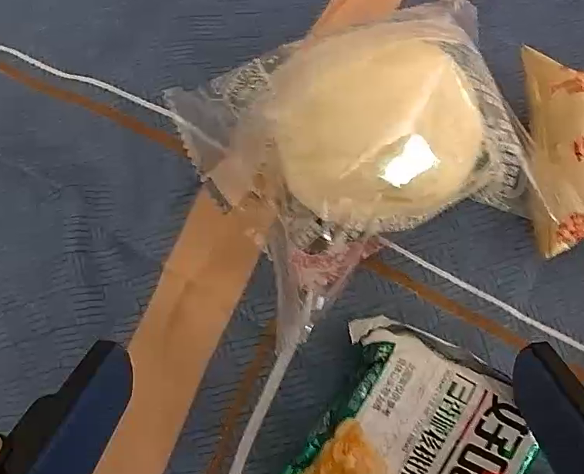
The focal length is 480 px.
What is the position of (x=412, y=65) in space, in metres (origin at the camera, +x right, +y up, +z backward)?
(0.029, 0.041, -0.106)

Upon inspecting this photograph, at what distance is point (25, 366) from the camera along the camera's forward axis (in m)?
0.133

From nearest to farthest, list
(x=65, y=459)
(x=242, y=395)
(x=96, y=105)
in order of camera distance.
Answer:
1. (x=65, y=459)
2. (x=242, y=395)
3. (x=96, y=105)

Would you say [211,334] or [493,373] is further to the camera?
[211,334]

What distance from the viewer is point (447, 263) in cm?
13.7

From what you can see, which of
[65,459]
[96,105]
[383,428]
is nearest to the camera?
[65,459]

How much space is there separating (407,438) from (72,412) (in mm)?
76

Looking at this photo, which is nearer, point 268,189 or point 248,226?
point 268,189

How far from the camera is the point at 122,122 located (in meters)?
0.152

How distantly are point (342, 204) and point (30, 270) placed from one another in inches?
4.13

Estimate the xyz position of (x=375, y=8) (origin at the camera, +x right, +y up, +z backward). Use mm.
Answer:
(31, 86, -162)

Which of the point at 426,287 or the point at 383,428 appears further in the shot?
the point at 426,287

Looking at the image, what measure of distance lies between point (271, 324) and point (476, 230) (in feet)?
0.224

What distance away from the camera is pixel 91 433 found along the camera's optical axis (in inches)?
3.29

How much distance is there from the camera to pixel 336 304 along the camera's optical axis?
0.443 feet

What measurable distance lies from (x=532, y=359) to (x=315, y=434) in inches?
2.40

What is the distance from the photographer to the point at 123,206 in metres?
0.144

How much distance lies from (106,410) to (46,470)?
0.026 m

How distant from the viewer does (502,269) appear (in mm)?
135

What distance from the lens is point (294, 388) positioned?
12.9 centimetres

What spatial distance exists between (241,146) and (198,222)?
0.102 ft

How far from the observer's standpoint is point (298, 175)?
110mm

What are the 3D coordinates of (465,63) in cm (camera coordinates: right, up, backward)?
(4.5, 4.5, -11.3)
